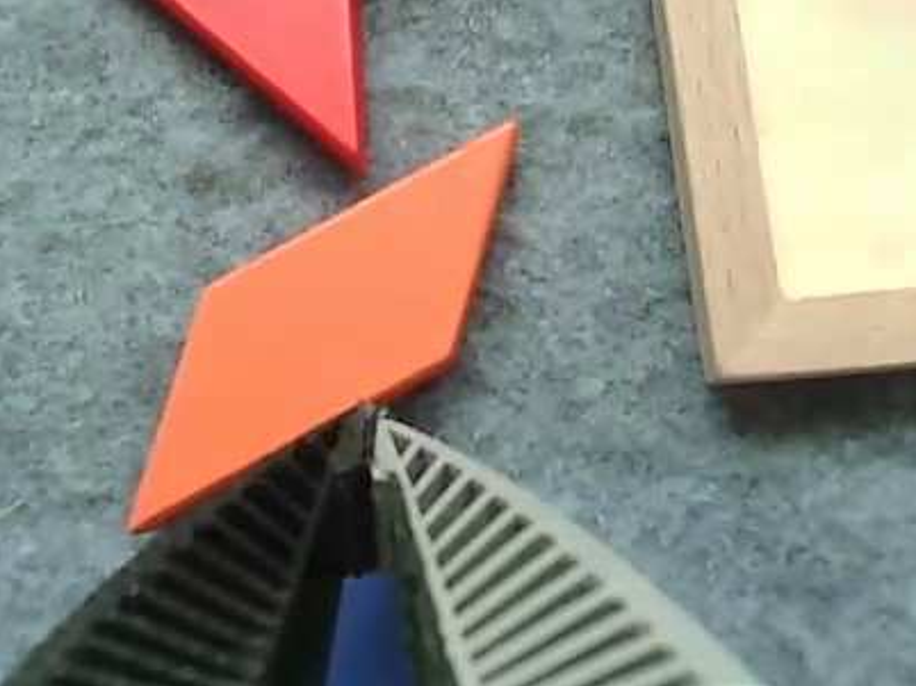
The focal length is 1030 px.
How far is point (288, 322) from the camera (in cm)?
13.8
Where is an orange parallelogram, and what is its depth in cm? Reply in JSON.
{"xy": [347, 315], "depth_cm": 13.8}
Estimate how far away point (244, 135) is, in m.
0.154
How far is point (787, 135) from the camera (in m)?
0.144
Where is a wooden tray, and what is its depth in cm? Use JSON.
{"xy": [910, 37], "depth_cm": 14.5}
